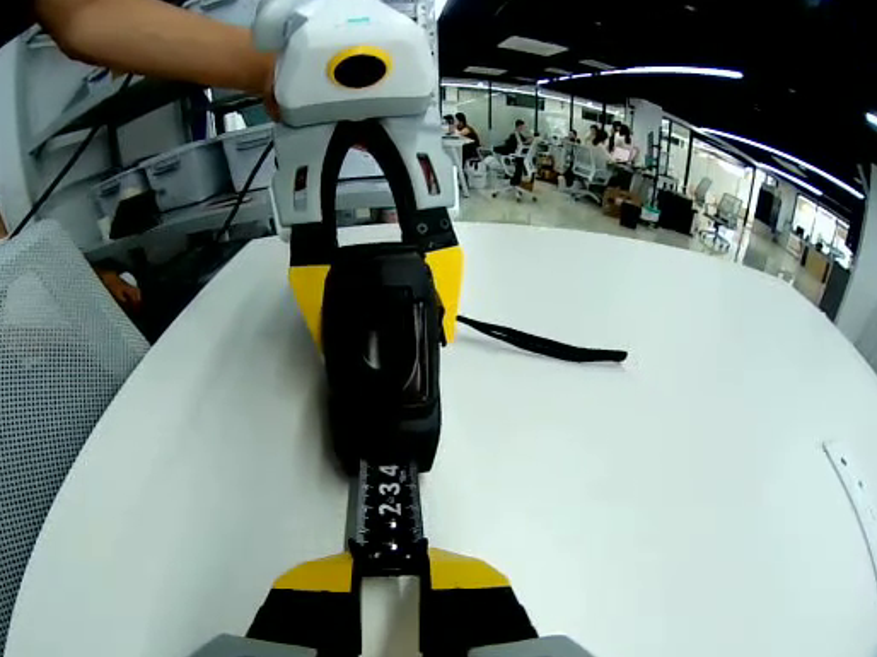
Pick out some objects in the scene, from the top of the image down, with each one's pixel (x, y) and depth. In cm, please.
- gray plastic bin: [243, 149]; 93.8 cm
- white office chair: [528, 154]; 373.4 cm
- white office chair: [589, 171]; 367.2 cm
- gray plastic bin: [188, 174]; 97.6 cm
- gray plastic bin: [125, 188]; 95.9 cm
- metal shelf: [365, 191]; 85.7 cm
- cardboard box: [613, 198]; 336.7 cm
- metal shelf: [210, 214]; 87.6 cm

